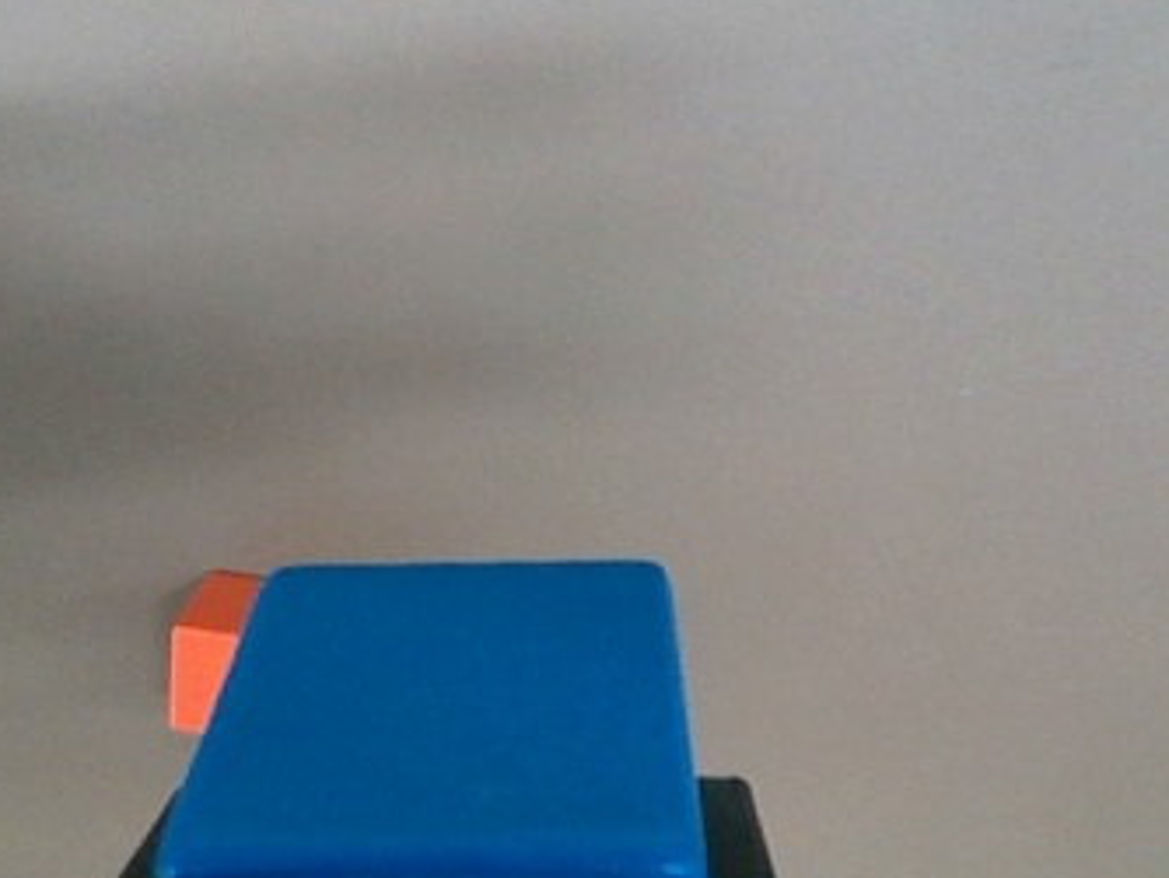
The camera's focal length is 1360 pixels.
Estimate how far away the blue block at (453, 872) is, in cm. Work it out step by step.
True span ≈ 4.8 cm
Opposite edges: (159, 872), (705, 872)
Span in pixels = 705 - 159 = 546 px
Distance from the camera = focal length * true span / span in pixels = 1360 * 4.8 / 546 = 12.0 cm
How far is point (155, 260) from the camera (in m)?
0.544
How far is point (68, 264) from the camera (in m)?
0.548
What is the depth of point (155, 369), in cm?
56.0
